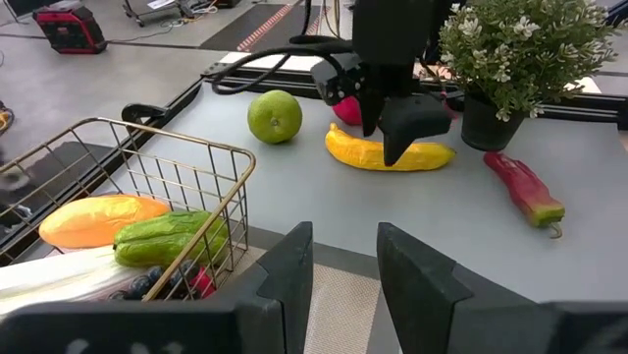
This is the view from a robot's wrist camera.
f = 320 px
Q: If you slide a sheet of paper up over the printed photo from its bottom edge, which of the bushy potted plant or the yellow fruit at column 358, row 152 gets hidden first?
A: the yellow fruit
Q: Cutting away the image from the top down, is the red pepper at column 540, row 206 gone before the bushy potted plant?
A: no
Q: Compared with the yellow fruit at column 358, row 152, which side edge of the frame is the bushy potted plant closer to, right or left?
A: right
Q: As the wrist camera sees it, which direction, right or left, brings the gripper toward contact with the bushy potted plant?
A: right
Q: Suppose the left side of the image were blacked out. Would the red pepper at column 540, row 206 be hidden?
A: no
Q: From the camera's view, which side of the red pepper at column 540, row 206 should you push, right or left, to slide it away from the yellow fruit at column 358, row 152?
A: left
